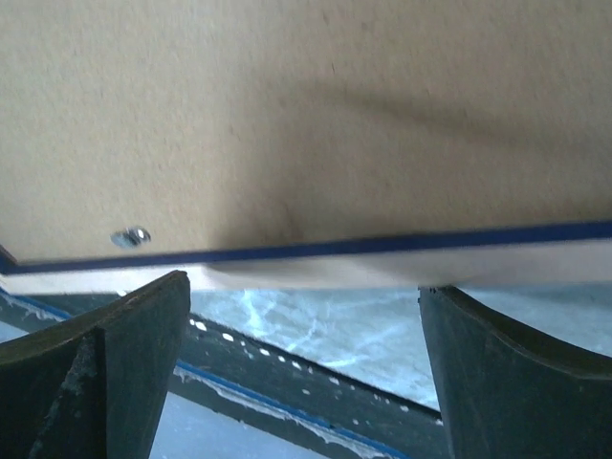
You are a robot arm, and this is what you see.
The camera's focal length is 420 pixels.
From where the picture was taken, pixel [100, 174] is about 156 millimeters away.
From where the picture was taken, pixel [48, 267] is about 221 millimeters away.
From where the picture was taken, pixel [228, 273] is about 167 millimeters away.
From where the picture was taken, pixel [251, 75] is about 107 millimeters away.
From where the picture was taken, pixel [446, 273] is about 127 millimeters away.
